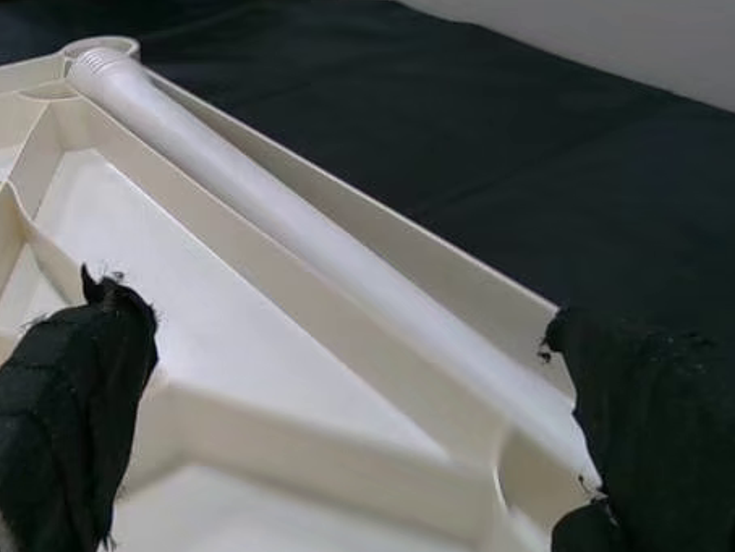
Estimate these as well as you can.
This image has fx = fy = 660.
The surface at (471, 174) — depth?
approx. 0.396 meters
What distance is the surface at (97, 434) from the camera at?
approx. 0.080 meters
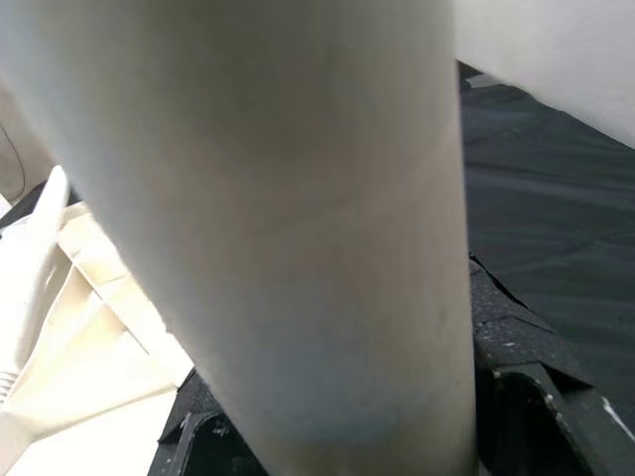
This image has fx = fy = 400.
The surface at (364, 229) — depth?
approx. 0.048 meters
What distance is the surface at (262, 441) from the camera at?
approx. 0.059 meters
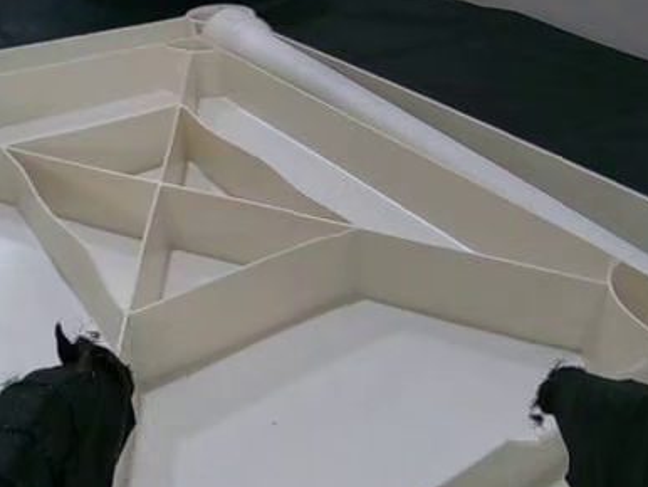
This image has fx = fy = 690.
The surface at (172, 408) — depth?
approx. 0.239 meters
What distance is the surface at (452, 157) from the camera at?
approx. 0.349 meters
